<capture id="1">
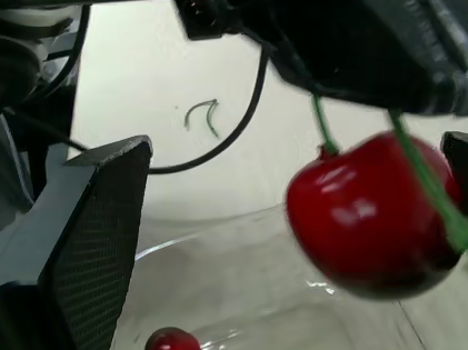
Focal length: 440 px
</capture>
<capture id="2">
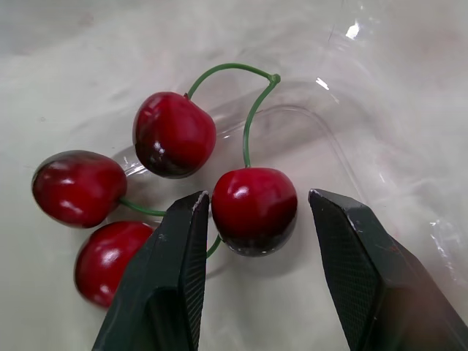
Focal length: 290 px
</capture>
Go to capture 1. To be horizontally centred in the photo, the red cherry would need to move left.
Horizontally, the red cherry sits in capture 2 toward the left.
